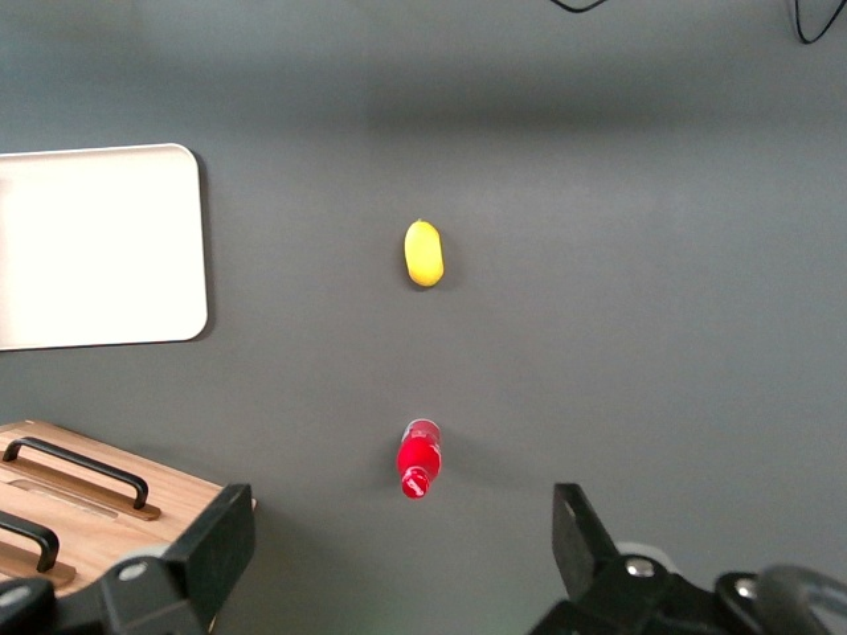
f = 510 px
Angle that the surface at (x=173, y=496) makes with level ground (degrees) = 89 degrees
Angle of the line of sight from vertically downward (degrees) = 1 degree
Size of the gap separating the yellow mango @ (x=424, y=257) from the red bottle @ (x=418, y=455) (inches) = 6.9 inches
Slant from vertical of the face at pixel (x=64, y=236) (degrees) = 89 degrees
